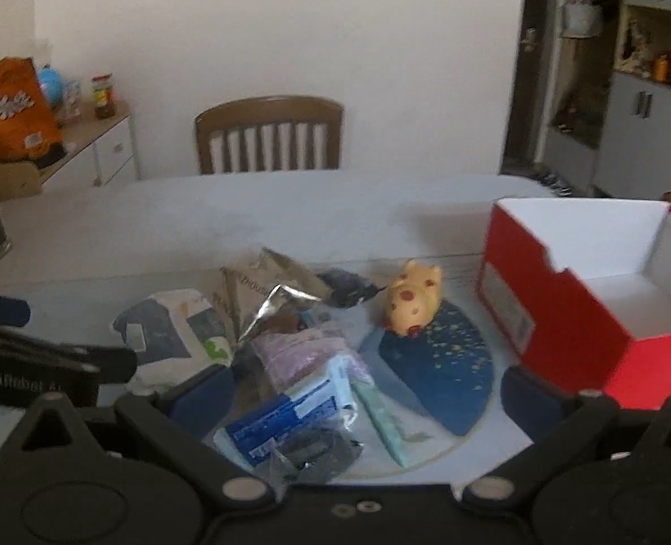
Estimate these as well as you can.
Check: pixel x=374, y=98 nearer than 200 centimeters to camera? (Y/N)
Y.

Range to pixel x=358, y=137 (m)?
Approximately 1.428 meters.

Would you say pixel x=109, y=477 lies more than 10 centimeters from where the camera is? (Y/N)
N.

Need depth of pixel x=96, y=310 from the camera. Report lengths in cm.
Approximately 42.8 centimeters.

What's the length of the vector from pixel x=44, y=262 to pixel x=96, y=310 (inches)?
Approximately 7.6 inches.

